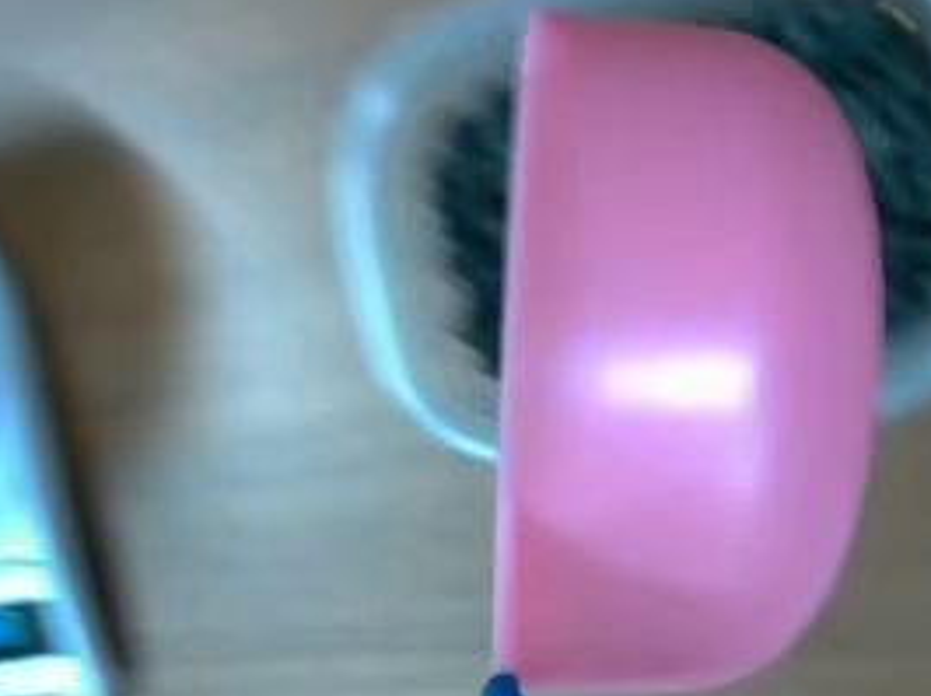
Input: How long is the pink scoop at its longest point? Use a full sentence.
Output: The longest visible dimension of the pink scoop is 70 mm.
